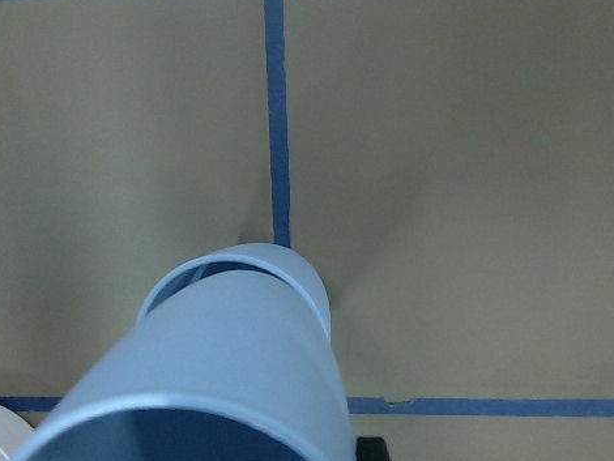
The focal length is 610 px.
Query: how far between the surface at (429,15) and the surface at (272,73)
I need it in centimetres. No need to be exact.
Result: 8cm.
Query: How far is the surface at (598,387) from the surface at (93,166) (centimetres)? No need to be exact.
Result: 30cm.
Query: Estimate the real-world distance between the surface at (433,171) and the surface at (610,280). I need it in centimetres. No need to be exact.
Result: 11cm.
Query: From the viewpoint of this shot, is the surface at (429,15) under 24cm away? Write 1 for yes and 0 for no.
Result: 0
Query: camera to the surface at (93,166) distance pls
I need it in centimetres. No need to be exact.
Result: 34cm.
